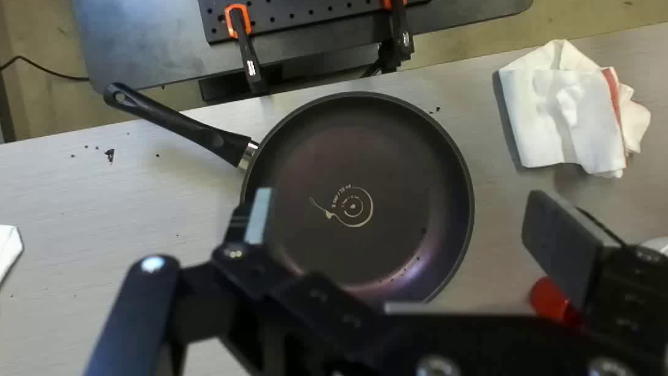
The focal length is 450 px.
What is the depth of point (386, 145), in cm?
65.5
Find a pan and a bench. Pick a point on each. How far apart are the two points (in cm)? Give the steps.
Pan: pixel (360, 179), depth ≈ 65.5 cm
Bench: pixel (104, 203), depth ≈ 64.9 cm
Offset in the image plane ≈ 36.9 cm
Depth offset = 65.5 - 64.9 = 0.6 cm
Total distance = √(offset in the image plane² + depth offset²) = √(36.9² + 0.6²) = 36.9 cm
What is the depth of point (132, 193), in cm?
65.0
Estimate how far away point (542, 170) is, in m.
0.671
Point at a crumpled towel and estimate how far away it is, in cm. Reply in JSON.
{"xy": [561, 111], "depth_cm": 66.5}
